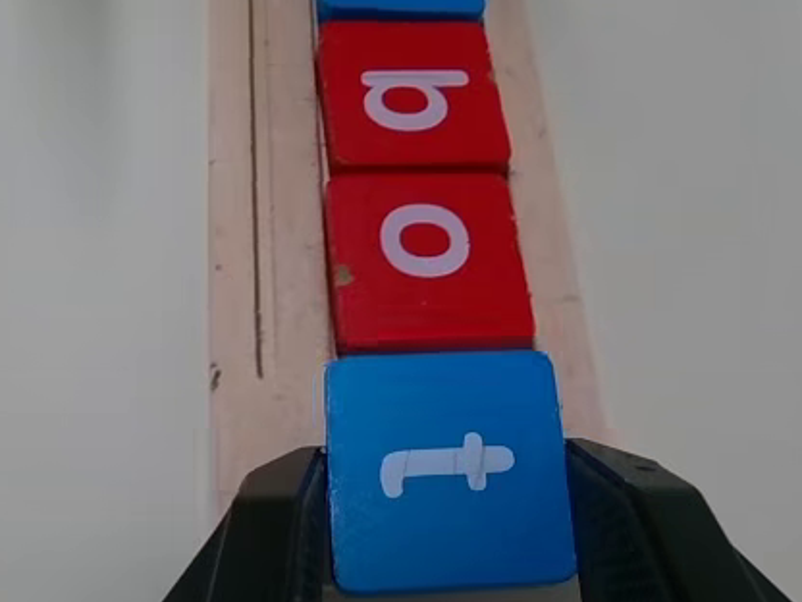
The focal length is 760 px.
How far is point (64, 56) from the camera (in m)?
0.139
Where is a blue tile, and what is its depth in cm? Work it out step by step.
Position in the image: (419, 527)
Edge pixels: (328, 478), (564, 463)
Size in pixels = √((564 - 328)² + (478 - 463)²) = 236 px
Real size ≈ 3.0 cm
Depth = focal length · real size / size in pixels = 760 · 3.0 / 236 = 9.7 cm
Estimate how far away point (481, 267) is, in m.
0.124
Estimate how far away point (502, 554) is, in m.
0.092
